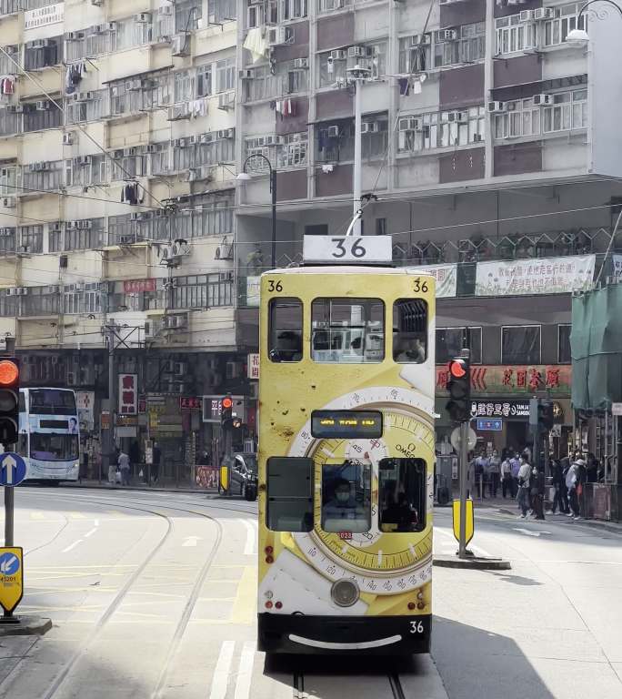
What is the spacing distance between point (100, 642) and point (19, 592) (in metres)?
1.12

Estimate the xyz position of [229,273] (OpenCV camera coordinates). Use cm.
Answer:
(-309, -288, 5656)

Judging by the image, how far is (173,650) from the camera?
14.6 meters

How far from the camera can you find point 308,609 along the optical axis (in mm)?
13133

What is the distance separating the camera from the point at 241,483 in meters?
45.9

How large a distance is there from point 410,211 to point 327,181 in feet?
10.2

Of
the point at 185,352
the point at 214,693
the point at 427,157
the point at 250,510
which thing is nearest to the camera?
the point at 214,693

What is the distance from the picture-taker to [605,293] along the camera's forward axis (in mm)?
37781

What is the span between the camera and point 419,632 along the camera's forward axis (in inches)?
518

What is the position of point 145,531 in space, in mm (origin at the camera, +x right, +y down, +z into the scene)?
(-3416, 3734, 30688)

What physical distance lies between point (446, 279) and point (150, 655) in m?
33.8

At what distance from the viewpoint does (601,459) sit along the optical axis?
44.0 metres

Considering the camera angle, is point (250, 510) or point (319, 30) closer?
point (250, 510)

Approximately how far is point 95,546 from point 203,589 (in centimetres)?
781

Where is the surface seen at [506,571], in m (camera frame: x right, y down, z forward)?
(2.94, 3.33, 22.39)

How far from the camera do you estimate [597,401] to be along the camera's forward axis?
37.9 m

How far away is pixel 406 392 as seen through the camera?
43.6 feet

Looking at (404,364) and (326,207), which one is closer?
(404,364)

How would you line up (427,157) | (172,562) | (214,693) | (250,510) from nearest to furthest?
(214,693), (172,562), (250,510), (427,157)

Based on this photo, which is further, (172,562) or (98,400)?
(98,400)

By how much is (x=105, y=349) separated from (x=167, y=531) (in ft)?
108

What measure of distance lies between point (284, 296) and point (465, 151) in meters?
35.0

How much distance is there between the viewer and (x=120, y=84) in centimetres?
6212
